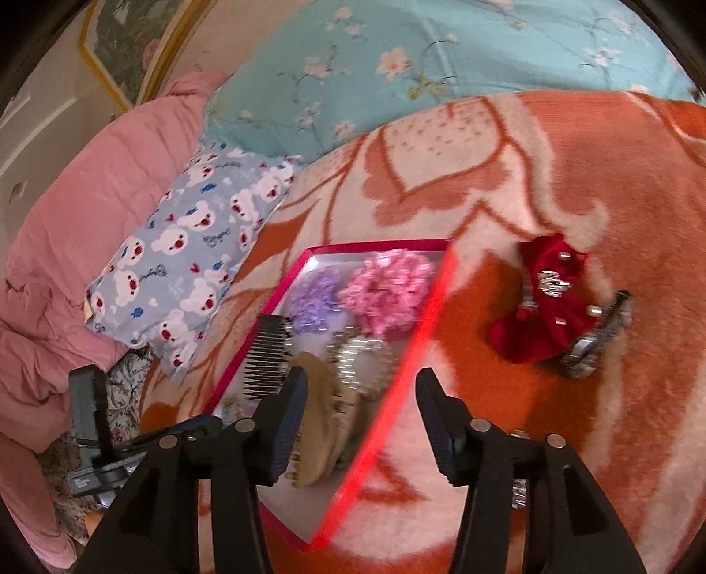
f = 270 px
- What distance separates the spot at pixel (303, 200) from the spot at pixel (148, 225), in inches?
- ~12.9 in
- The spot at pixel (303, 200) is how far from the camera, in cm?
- Maybe 51.1 cm.
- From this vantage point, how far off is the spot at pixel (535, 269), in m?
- 0.187 m or so.
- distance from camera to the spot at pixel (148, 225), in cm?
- 40.5 cm.
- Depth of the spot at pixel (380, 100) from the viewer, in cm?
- The camera is 38.5 cm from the spot at pixel (380, 100).
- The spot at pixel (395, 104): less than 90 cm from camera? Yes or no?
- yes
